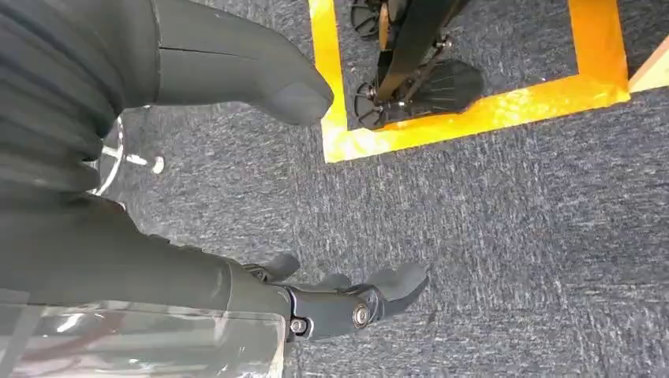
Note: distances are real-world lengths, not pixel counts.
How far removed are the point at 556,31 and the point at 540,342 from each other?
0.552 m

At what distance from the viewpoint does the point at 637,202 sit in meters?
0.544

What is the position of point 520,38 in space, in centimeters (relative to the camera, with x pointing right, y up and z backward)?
(34.7, 28.7, -63.1)

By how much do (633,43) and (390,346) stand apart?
2.270 feet

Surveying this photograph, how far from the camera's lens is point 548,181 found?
59.8 centimetres

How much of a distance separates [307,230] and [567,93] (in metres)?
0.581

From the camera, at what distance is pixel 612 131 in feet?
1.850

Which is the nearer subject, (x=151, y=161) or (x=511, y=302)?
(x=511, y=302)

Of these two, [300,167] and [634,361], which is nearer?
[634,361]

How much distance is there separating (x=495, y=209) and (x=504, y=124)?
160mm

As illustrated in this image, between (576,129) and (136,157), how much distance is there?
1.172m

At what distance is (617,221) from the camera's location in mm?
553

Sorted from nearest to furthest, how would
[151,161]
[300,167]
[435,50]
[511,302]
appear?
[435,50] < [511,302] < [300,167] < [151,161]

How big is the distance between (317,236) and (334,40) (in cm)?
46.7

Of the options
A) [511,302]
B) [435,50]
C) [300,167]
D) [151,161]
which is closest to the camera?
[435,50]

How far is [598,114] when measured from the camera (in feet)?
1.882

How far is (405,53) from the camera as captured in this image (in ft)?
1.523

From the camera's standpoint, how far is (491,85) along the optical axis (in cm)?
64.7

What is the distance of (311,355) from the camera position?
0.767 meters

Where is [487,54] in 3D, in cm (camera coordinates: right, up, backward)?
(29.4, 26.5, -65.4)

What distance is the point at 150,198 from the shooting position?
3.475 feet

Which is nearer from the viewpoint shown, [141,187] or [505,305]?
[505,305]

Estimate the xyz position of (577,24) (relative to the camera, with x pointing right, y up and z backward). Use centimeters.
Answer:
(42.8, 29.5, -59.6)
